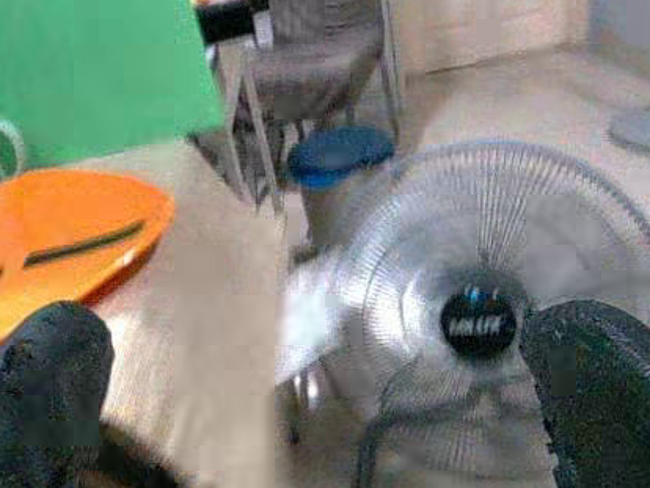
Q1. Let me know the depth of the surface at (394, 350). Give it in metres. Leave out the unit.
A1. 0.842

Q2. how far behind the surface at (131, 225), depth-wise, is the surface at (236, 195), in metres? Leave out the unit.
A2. 0.108

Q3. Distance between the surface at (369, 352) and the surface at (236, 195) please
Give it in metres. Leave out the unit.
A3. 0.427

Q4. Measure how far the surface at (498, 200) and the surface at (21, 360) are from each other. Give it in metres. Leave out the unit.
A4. 0.825

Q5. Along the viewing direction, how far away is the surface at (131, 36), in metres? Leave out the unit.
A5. 0.491

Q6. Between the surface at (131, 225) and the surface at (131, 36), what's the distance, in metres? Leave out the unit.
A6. 0.192

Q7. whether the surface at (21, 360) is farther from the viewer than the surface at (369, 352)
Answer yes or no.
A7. no

